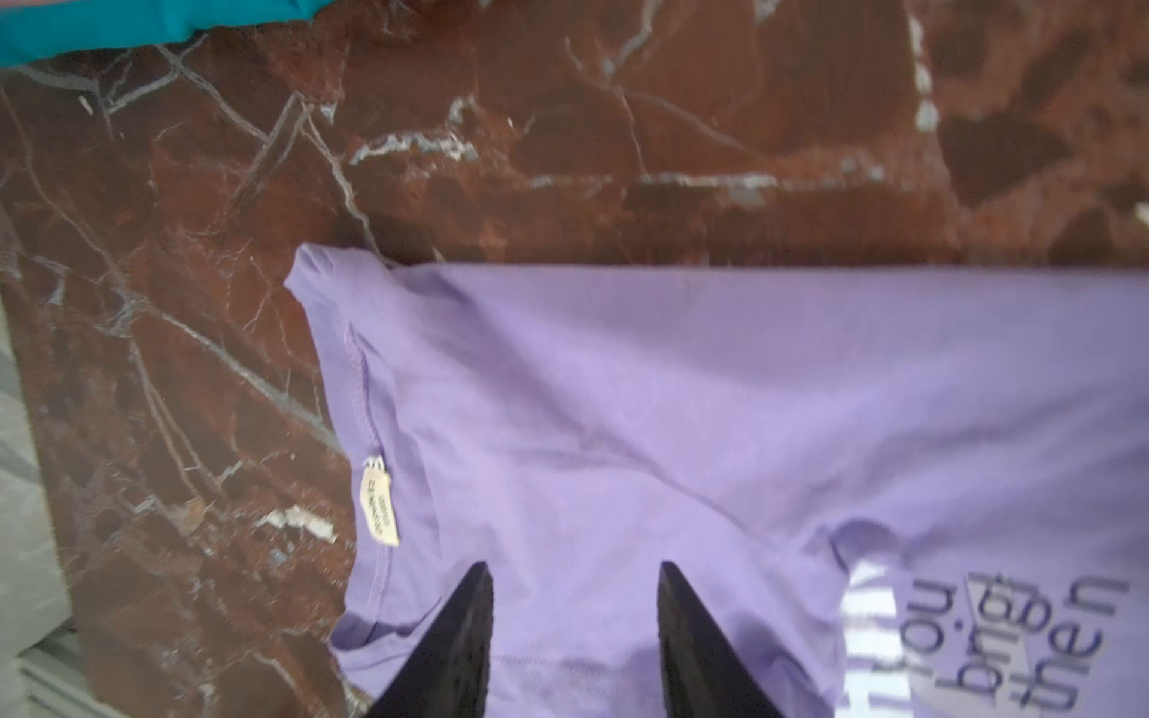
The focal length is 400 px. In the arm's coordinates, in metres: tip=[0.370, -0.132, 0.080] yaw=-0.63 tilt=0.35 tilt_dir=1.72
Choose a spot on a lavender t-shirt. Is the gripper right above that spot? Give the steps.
Lavender t-shirt: pixel (871, 444)
Where the gripper would land: (608, 467)
Error right in the picture ≈ 0.087 m
Error up in the picture ≈ 0.015 m
Picture right, in the arm's axes = (cos(yaw), sin(yaw)) = (cos(-0.63), sin(-0.63)) = (0.808, -0.589)
Picture up, in the arm's axes = (-sin(yaw), cos(yaw)) = (0.589, 0.808)
Move = error right * picture right + error up * picture up = 0.087 * (0.808, -0.589) + 0.015 * (0.589, 0.808) = (0.079, -0.039) m
Target = tip + move = (0.370, -0.132) + (0.079, -0.039) = (0.449, -0.171) m
Distance to move = sqrt(0.079^2 + (-0.039)^2) = 0.088 m
Lined up (within 0.02 m)? 0.088 >= 0.02, so no
